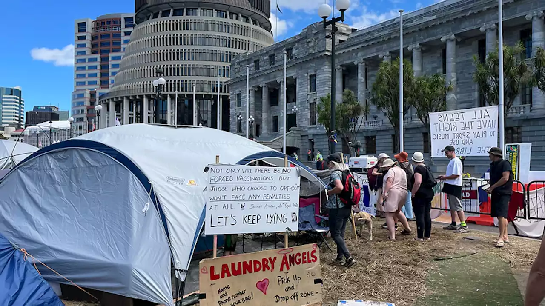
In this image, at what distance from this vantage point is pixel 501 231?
8.34 m

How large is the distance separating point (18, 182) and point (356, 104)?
3746cm

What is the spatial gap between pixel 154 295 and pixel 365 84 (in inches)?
1847

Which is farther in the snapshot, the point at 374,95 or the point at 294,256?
the point at 374,95

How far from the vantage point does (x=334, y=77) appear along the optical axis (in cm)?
1314

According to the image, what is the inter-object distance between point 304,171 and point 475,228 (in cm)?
575

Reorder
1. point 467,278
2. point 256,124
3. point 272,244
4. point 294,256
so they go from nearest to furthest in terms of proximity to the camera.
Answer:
point 294,256 → point 467,278 → point 272,244 → point 256,124

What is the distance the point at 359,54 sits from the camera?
4872 centimetres

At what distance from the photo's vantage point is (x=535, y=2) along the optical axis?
32250 mm

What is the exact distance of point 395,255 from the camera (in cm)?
764

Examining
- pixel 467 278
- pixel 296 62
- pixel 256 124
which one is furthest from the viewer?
pixel 256 124

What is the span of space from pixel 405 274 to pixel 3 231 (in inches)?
263

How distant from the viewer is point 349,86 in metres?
53.7

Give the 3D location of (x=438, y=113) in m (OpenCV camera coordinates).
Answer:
(4.91, -1.17, 11.88)

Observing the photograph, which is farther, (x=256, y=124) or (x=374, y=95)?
(x=256, y=124)

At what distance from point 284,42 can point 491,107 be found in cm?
5190

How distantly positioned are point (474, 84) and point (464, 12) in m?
6.75

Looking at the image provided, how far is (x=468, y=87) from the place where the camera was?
128 ft

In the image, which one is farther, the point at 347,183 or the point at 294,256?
the point at 347,183

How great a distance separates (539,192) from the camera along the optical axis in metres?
9.73

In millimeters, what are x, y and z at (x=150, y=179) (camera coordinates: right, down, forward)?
(-1731, 375, 5707)

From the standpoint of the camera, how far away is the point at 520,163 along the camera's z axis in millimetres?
12258

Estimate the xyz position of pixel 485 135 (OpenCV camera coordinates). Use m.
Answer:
(5.74, -0.48, 10.84)
